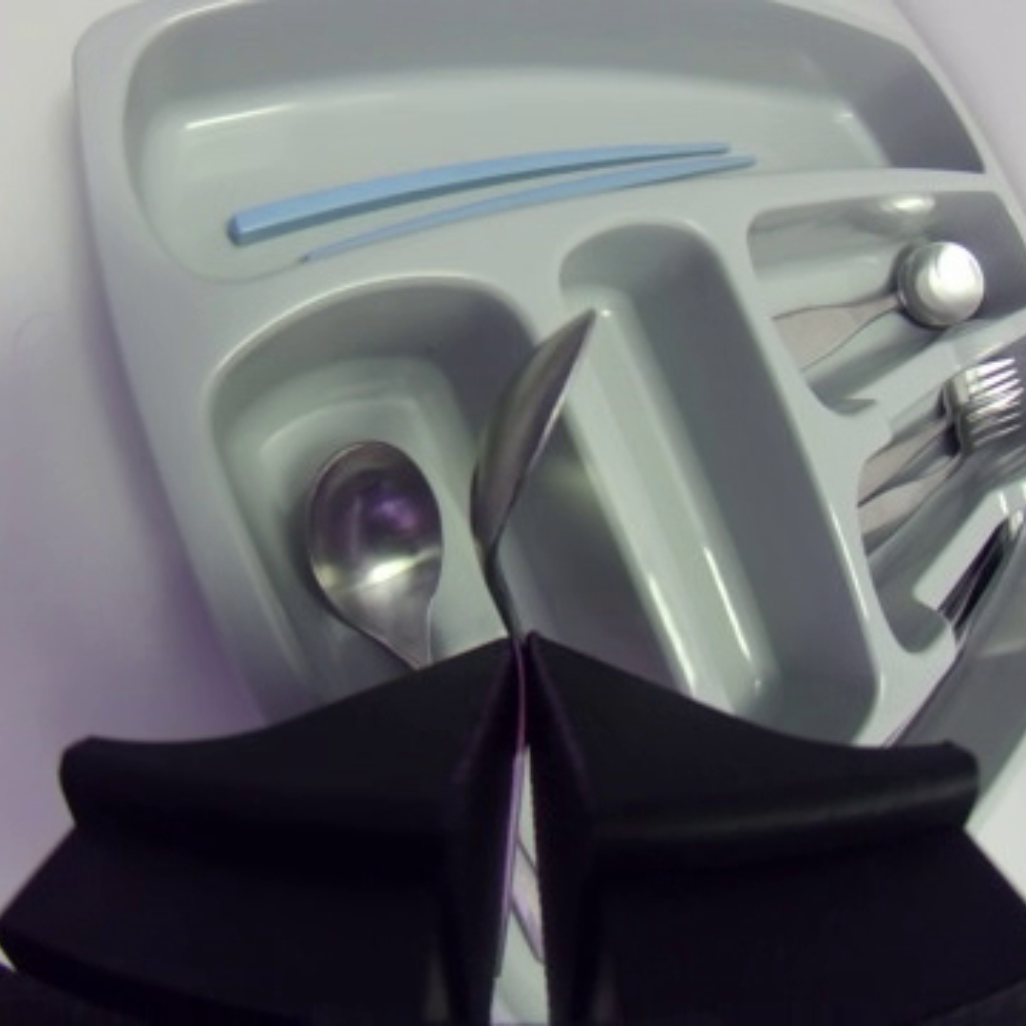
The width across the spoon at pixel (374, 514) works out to 2.4 cm.
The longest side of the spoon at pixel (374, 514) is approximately 3.5 cm.
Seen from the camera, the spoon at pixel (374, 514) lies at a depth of 11.2 cm.
